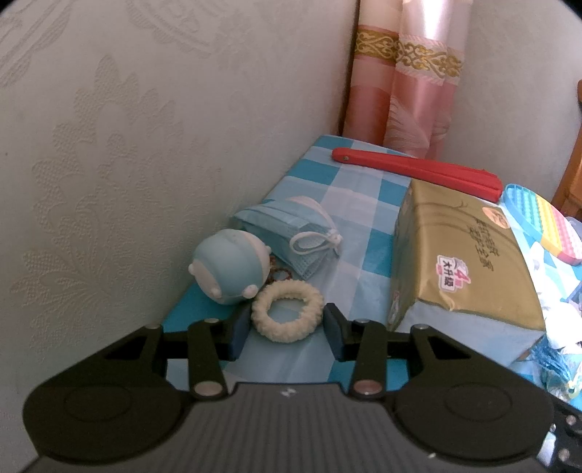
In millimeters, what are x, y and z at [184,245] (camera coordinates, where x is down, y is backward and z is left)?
(1, -174, 70)

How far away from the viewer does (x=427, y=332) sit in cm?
8.6

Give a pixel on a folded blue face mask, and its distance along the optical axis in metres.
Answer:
(291, 233), 0.175 metres

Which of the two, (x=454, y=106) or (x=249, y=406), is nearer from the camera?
(x=249, y=406)

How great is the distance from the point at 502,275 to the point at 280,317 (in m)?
0.145

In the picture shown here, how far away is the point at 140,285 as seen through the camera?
0.458ft

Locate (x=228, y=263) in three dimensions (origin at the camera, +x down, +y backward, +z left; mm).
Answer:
(11, -155, 34)

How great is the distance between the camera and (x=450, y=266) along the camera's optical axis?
130 mm

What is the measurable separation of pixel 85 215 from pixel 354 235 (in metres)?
0.212

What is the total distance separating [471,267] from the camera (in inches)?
5.08

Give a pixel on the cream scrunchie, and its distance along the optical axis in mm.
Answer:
(287, 311), 176 mm

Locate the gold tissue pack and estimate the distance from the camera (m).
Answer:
[462,262], 0.132 m

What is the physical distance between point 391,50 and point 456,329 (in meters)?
0.549

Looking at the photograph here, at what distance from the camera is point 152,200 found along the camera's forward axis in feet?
0.432

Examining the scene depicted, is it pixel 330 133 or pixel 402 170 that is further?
pixel 330 133

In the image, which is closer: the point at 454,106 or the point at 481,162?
the point at 454,106

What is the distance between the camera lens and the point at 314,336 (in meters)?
0.165

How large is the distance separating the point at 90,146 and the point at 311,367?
6.32 inches

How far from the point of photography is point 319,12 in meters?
0.244

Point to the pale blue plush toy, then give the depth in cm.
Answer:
(230, 266), 15.5 cm

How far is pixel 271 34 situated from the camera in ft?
0.576

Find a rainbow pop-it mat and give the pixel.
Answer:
(542, 218)

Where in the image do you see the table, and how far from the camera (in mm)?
[359,233], 248 mm
